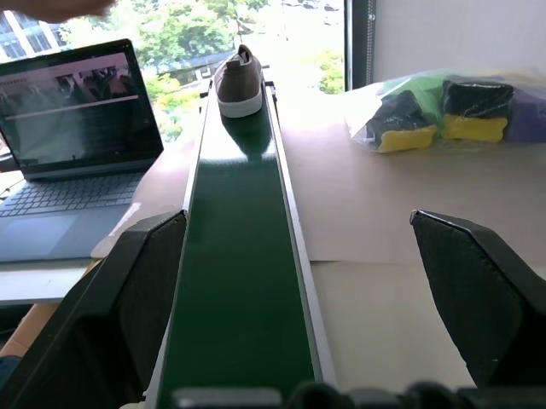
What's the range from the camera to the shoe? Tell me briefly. Looks like 37.5 centimeters.
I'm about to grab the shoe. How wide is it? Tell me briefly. 5.8 centimeters, roughly.
